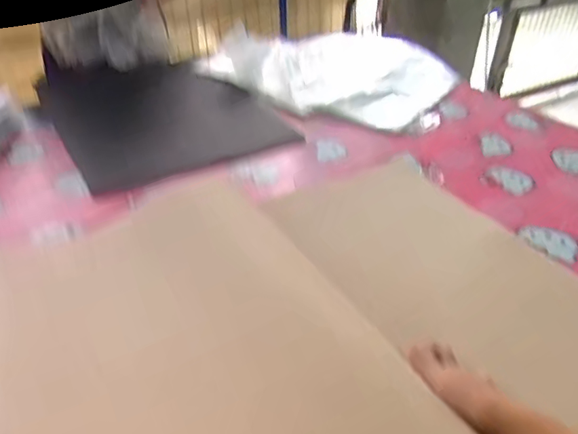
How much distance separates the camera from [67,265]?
0.600m

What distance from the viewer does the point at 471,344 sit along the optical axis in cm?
56.1

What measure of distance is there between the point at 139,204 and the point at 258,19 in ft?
4.791

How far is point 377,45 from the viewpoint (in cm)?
129.1

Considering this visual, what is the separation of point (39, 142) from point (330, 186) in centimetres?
54.5

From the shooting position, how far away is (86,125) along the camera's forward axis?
119.2cm

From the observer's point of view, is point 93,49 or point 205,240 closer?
point 205,240

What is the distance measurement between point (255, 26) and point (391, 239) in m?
1.596

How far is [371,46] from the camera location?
128.6 cm

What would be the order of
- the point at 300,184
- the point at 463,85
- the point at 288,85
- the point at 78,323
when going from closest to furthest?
the point at 78,323 < the point at 300,184 < the point at 288,85 < the point at 463,85

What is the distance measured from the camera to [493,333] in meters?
0.549

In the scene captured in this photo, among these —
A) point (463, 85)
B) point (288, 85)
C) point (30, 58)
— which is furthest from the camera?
point (30, 58)

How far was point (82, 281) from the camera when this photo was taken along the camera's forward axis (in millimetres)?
587

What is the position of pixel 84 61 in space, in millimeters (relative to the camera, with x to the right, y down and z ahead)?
(-469, -357, 1193)

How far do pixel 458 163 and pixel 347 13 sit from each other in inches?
61.18

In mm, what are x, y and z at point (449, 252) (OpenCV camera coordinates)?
(183, 41, 594)

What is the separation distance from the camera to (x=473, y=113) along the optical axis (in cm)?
108.2

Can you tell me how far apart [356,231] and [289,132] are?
357mm

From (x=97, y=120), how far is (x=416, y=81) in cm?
74.0

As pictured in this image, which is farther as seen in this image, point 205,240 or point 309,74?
point 309,74

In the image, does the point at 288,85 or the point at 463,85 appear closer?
the point at 288,85

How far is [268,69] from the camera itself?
1174 millimetres

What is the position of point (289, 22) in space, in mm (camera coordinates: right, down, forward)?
(1, -799, 2138)
